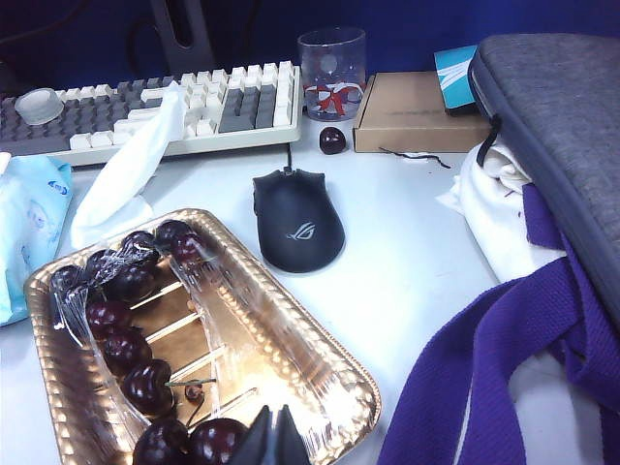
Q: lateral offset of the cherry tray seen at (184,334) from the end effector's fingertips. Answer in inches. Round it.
Looks like 3 in left.
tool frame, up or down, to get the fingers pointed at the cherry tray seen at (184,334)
You'd move down.
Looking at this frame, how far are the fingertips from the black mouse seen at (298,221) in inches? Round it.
Looks like 9 in.
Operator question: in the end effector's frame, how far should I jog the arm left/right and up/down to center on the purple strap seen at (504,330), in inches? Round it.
Go 4 in right and 3 in down.
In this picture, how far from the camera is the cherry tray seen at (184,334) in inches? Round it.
It's roughly 11 in from the lens.
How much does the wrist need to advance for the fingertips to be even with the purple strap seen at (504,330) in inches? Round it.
Approx. 4 in.
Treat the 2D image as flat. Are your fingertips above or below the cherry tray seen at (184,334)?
In the 2D image, the fingertips are below the cherry tray seen at (184,334).
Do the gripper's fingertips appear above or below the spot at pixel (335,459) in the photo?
In the photo, the gripper's fingertips are above the spot at pixel (335,459).
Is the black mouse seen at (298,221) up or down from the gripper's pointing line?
It's down.
